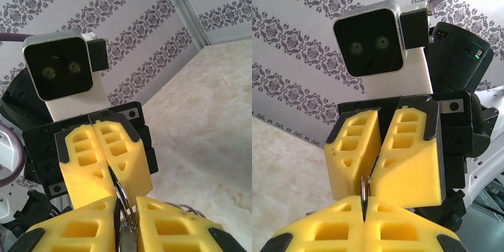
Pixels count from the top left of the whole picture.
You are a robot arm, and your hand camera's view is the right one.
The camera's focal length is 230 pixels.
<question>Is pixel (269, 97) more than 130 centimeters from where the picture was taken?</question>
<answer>no</answer>
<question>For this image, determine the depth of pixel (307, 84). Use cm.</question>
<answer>64.6 centimeters</answer>
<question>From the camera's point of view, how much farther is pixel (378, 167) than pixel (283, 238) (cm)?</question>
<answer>4.5 centimeters</answer>
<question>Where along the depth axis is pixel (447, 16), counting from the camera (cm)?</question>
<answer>61.9 centimeters</answer>
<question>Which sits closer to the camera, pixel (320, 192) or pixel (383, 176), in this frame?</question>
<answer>pixel (383, 176)</answer>
